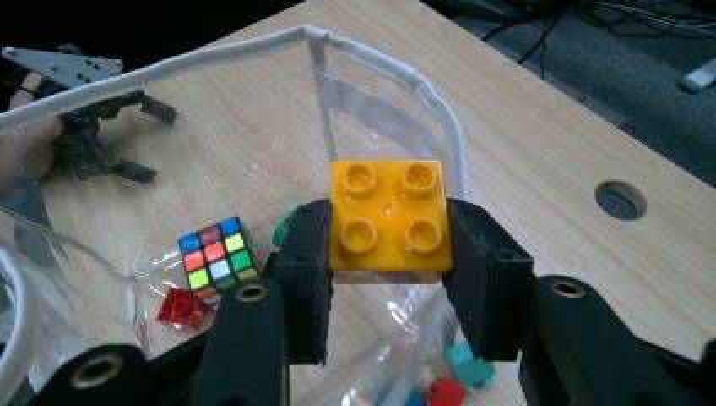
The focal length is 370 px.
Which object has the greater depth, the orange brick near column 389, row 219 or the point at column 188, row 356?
The orange brick near column 389, row 219

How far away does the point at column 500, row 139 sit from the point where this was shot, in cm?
43.3 cm

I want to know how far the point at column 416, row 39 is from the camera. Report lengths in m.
0.545 m

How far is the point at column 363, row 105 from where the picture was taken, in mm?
249 mm

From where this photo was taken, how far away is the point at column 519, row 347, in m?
0.077 m

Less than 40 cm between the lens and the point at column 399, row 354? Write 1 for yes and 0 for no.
1

